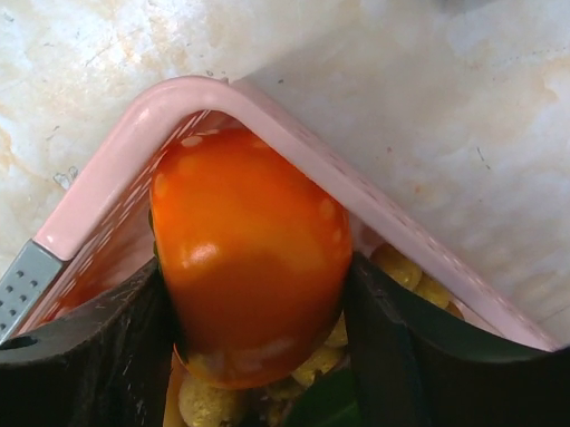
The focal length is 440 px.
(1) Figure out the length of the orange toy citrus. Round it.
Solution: 7 centimetres
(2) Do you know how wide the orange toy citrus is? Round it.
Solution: 5 centimetres
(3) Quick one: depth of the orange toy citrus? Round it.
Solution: 11 centimetres
